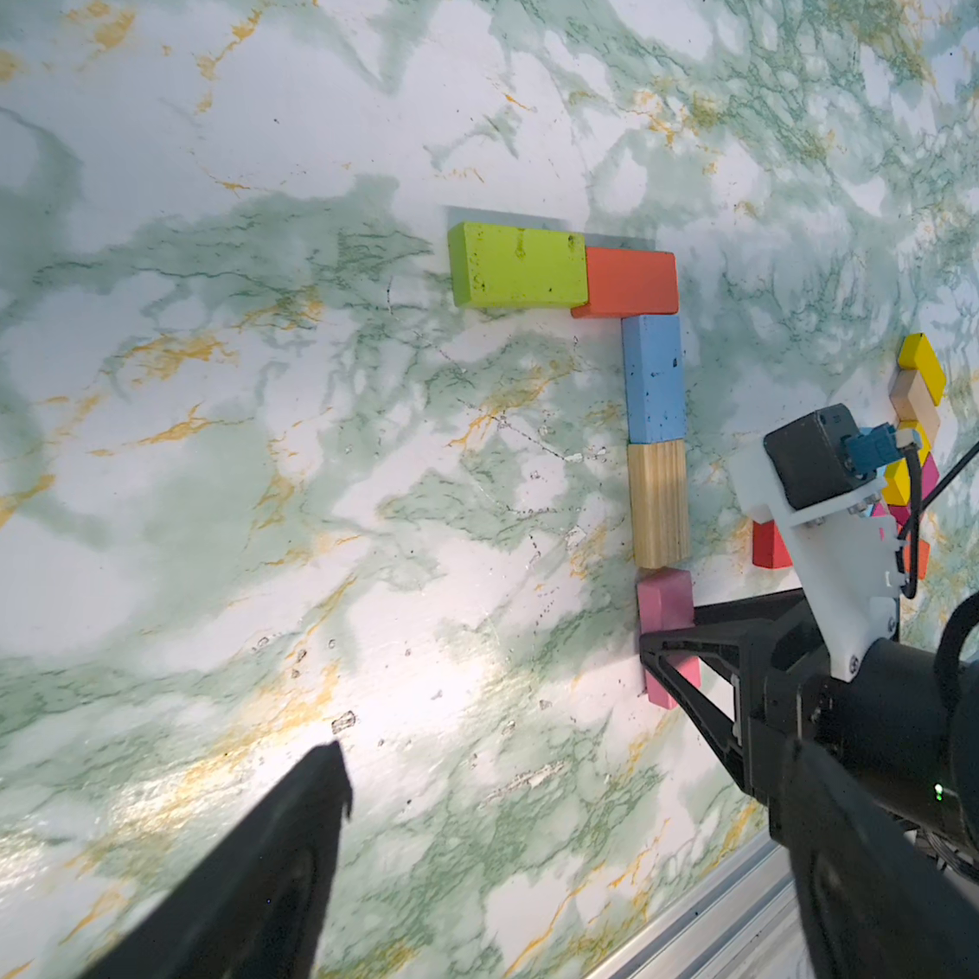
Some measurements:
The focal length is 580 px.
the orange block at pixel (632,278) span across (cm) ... 3.0
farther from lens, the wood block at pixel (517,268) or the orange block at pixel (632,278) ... orange block
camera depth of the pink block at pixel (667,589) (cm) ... 29.5
